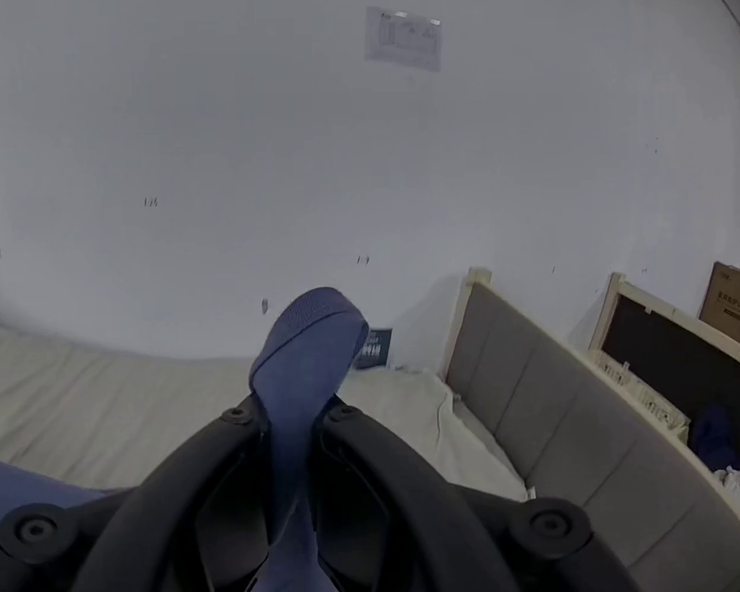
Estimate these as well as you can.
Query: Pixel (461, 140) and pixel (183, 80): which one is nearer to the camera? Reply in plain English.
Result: Should be pixel (183, 80).
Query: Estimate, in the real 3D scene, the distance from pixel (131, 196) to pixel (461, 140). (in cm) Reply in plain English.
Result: That's roughly 95.8 centimeters.
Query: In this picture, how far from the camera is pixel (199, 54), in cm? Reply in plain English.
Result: Approximately 63.7 centimeters.
